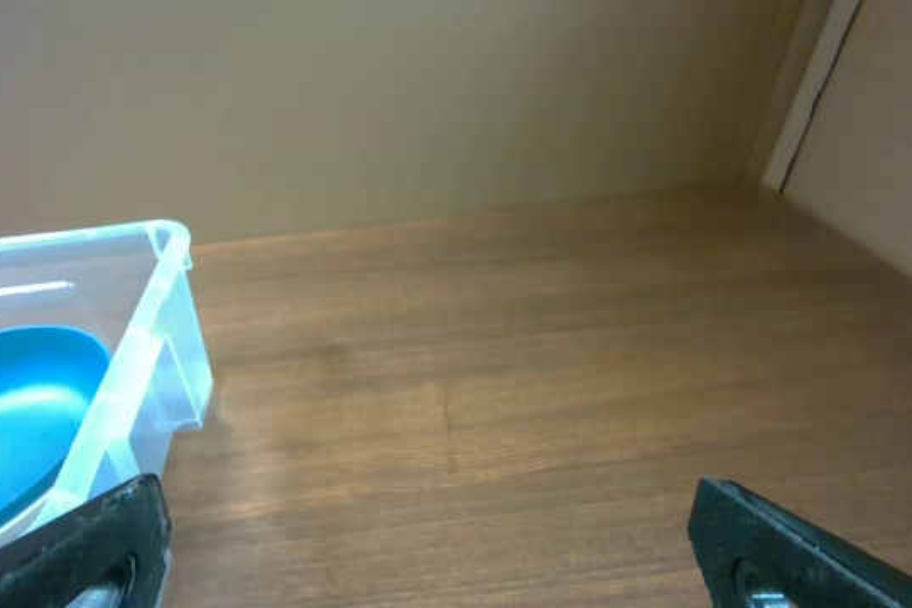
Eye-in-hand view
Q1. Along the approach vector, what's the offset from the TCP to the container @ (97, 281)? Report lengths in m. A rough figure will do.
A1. 0.31 meters from the fingertips.

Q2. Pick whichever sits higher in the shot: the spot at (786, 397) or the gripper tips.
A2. The spot at (786, 397) is higher in the shot.

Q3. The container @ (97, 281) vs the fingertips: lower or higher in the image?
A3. The container @ (97, 281) is higher in the image.

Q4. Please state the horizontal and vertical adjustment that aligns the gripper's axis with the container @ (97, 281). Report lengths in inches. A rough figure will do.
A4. Go 11 inches left and 3 inches down.

